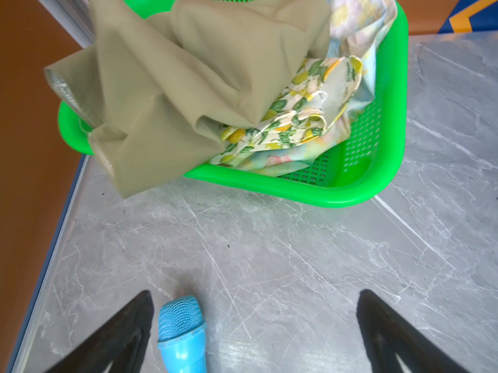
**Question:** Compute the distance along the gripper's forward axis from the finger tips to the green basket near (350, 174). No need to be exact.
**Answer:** about 6 inches

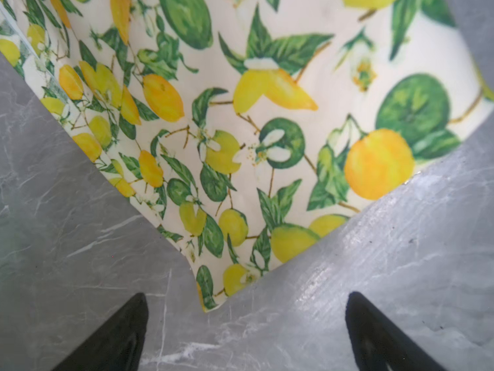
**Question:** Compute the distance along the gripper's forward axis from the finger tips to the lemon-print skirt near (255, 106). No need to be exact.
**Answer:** about 1 inch

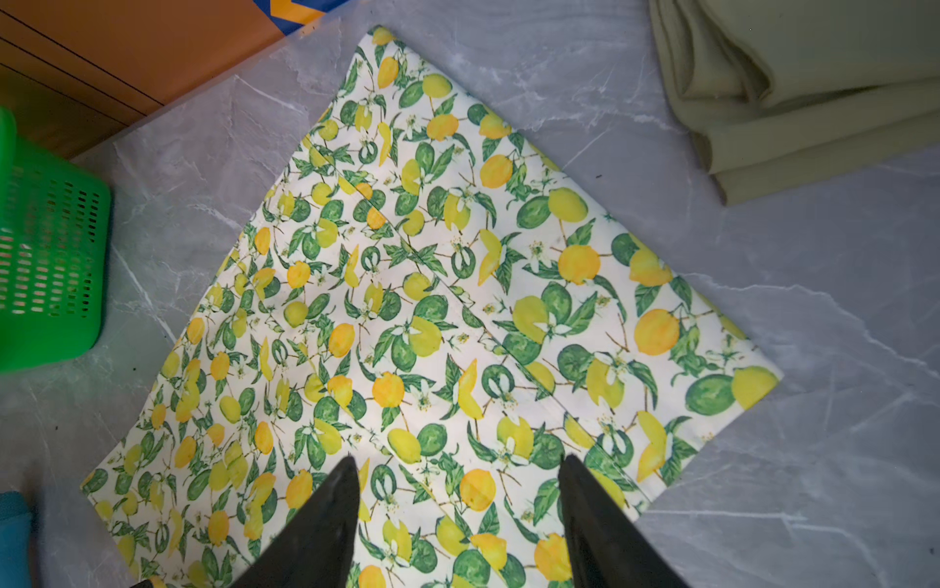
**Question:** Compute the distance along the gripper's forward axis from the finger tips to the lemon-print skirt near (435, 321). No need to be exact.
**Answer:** about 5 inches

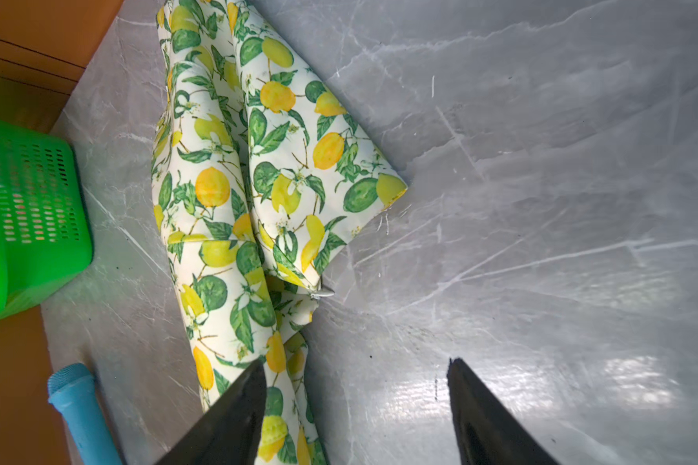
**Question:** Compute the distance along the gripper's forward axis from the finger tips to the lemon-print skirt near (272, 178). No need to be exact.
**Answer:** about 4 inches

